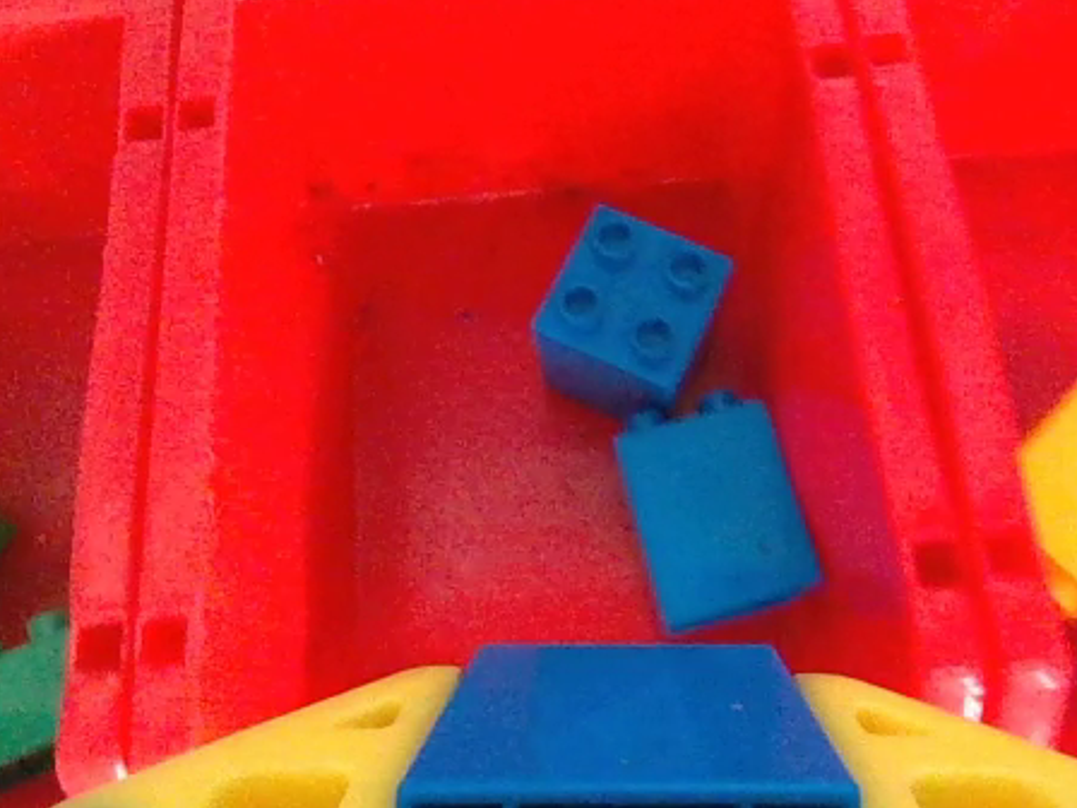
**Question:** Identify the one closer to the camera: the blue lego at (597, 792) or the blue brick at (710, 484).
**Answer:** blue lego

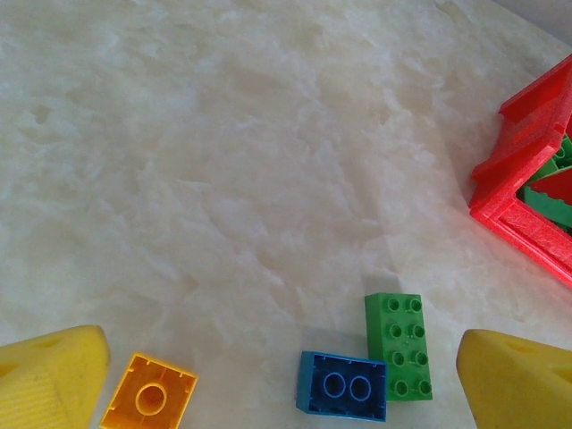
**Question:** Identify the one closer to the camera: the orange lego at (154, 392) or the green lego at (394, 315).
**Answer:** orange lego

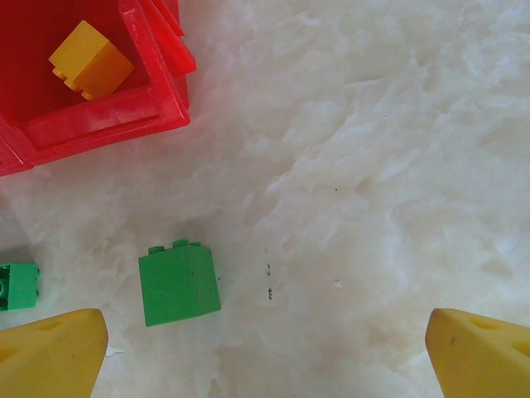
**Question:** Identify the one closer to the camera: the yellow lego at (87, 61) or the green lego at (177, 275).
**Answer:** green lego

